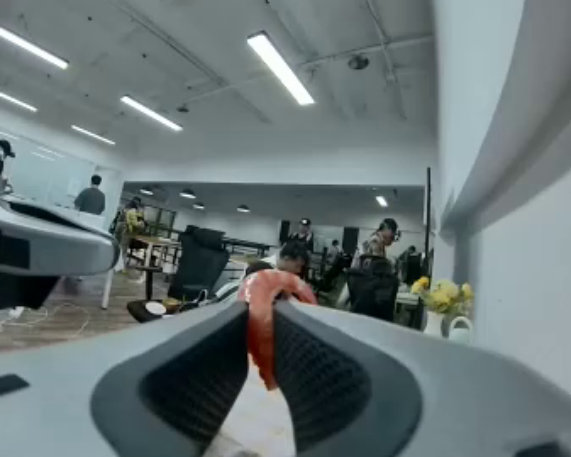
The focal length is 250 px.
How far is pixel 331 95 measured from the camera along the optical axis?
10.909 feet

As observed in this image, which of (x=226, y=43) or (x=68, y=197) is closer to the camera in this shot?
(x=226, y=43)

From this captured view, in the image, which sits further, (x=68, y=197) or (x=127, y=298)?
(x=68, y=197)

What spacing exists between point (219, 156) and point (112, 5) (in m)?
3.341

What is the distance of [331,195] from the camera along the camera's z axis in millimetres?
6410

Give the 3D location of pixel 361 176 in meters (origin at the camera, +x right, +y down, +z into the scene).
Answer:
(1.105, -0.719, 3.582)

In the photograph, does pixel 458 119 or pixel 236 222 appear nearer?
pixel 458 119

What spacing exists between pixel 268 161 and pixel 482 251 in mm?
3674

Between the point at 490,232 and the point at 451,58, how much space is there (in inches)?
36.07

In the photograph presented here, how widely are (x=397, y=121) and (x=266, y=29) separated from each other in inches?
87.62

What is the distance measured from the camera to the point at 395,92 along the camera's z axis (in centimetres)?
283.0

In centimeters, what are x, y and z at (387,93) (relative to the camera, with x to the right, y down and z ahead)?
(133.9, -166.4, 288.8)

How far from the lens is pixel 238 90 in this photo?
3555mm

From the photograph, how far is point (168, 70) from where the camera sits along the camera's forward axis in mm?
3406

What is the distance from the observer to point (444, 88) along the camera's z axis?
1.572 m

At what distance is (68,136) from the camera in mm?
4983

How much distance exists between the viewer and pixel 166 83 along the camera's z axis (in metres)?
3.822

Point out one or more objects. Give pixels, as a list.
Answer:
- shrimp (261, 322)
